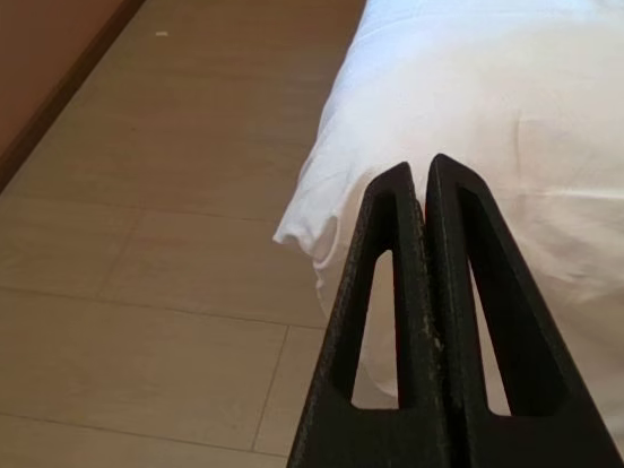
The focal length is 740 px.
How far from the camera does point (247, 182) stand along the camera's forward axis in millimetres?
1279

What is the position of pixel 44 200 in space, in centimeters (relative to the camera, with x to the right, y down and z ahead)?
(-45.6, -5.8, 128.9)

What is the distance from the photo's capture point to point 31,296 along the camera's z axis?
3.734 ft

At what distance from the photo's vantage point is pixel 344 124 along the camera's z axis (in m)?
0.50

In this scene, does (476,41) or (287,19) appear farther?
(287,19)

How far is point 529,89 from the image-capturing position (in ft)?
1.51

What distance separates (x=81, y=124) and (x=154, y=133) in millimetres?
148

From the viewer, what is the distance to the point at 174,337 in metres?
1.06

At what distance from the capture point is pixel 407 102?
1.579 ft

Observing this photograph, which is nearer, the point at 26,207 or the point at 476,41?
the point at 476,41

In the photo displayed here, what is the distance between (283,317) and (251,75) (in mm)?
628

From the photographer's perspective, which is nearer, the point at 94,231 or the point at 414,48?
the point at 414,48

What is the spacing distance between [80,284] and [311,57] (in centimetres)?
68.8

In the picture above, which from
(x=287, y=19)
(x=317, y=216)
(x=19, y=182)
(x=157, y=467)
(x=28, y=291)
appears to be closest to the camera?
(x=317, y=216)

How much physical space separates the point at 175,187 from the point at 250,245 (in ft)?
0.67

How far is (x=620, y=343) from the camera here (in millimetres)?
469

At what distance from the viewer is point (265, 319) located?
107.0 centimetres

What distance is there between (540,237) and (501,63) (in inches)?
4.81

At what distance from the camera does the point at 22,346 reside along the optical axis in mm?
1074

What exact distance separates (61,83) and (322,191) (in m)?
1.13

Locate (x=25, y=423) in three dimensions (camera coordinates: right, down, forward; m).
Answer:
(-0.372, 0.246, 0.986)

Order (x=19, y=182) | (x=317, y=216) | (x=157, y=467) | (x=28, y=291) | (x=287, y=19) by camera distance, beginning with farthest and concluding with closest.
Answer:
(x=287, y=19) > (x=19, y=182) > (x=28, y=291) > (x=157, y=467) > (x=317, y=216)

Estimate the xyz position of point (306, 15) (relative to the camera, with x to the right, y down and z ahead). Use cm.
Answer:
(-1.1, -49.5, 165.9)
